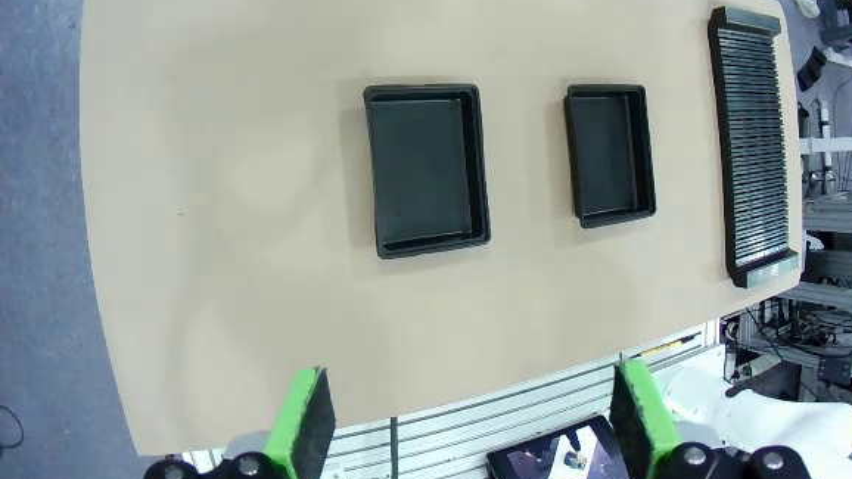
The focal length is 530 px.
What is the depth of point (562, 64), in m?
0.695
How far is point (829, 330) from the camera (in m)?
2.003
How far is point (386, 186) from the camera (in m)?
0.603
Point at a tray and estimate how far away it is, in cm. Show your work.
Position in the image: (431, 198)
Edge pixels: (421, 86), (434, 251)
Size in the image = √((434 − 421)² + (251 − 86)²) = 166 px
Real size ≈ 18.9 cm
Depth = focal length × real size / size in the image = 530 × 18.9 / 166 = 60.3 cm
